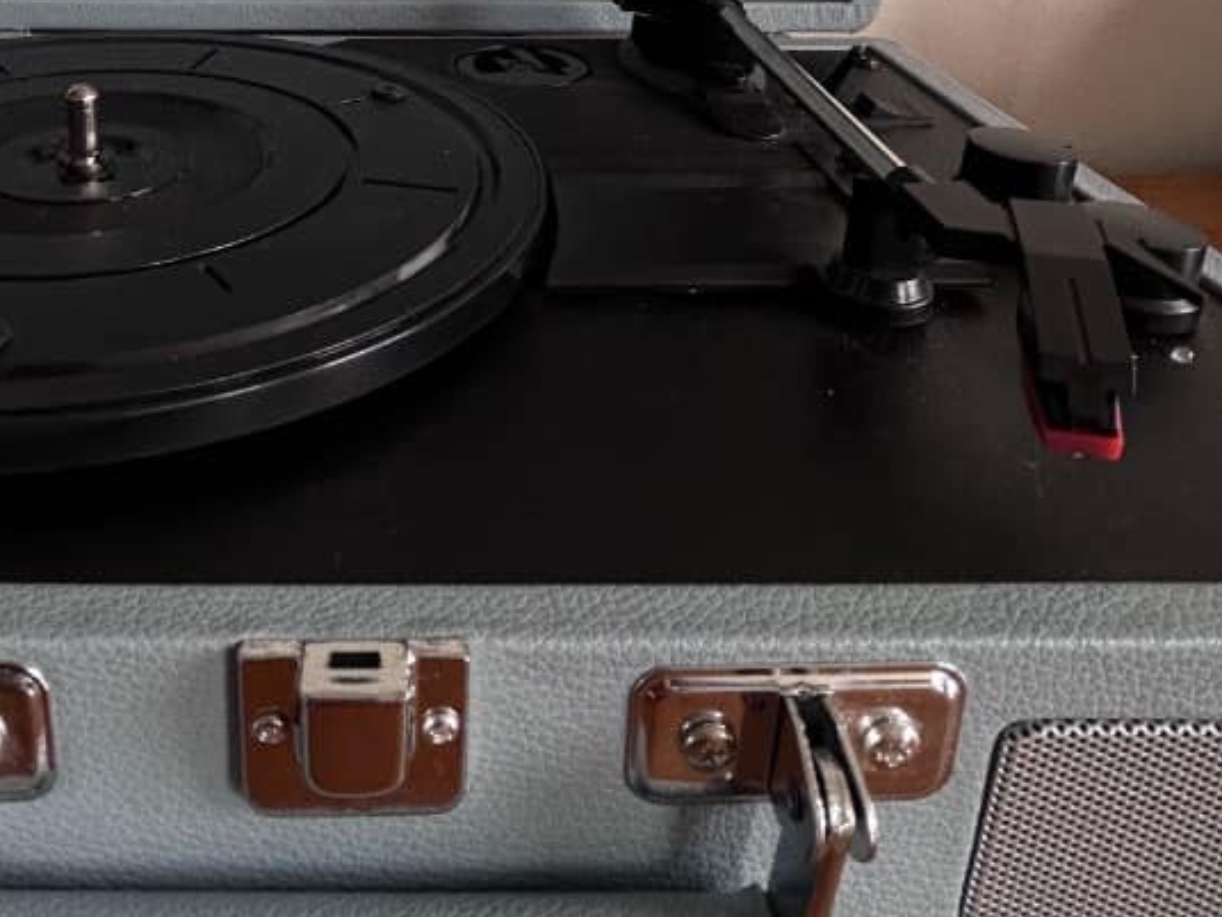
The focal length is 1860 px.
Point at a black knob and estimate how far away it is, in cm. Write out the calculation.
Position in the image: (1017, 165)
Edge pixels: (963, 156), (1079, 172)
Size in the image = sqrt((1079 - 963)^2 + (172 - 156)^2) = 117 px
Real size: about 2.5 cm
Distance = focal length * real size / size in the image = 1860 * 2.5 / 117 = 39.7 cm
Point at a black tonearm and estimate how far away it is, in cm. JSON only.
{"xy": [956, 213], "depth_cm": 36.0}
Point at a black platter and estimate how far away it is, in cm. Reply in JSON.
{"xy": [42, 249], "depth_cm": 39.3}
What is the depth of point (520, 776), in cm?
31.7
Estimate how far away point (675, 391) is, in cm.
37.2
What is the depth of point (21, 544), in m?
0.327
